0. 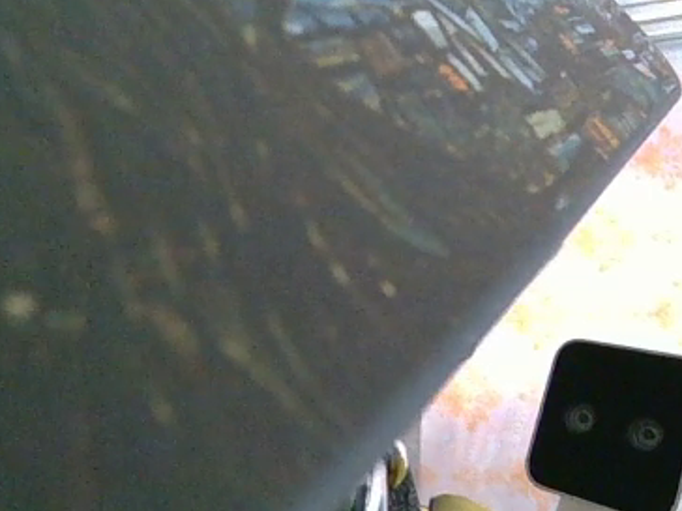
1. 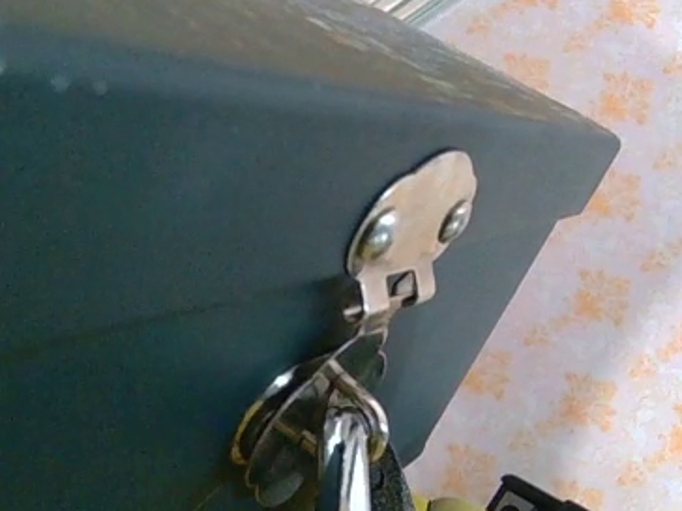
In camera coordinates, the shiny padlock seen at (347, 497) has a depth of 0.068 m.
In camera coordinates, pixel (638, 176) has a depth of 0.661 m.
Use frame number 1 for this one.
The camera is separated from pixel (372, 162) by 0.067 m.
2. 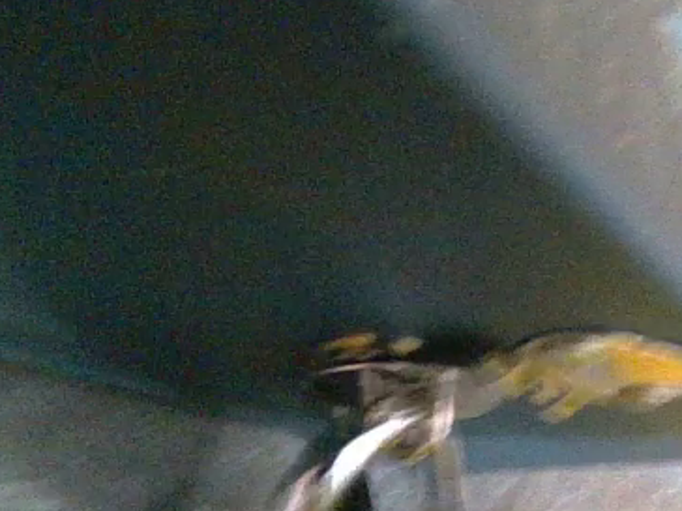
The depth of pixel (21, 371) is 0.088 m.
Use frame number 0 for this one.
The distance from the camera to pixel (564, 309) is 0.662 m.
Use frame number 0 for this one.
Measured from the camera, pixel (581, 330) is 0.653 m away.
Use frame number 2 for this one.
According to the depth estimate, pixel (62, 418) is 0.091 m from the camera.
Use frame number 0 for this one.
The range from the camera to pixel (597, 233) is 0.669 m.
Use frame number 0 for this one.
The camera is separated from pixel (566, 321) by 0.659 m.
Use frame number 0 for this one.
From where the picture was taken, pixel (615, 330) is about 0.643 m away.
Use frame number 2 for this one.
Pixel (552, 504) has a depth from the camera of 0.190 m.
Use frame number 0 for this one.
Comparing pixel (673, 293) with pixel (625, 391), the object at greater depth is pixel (673, 293).
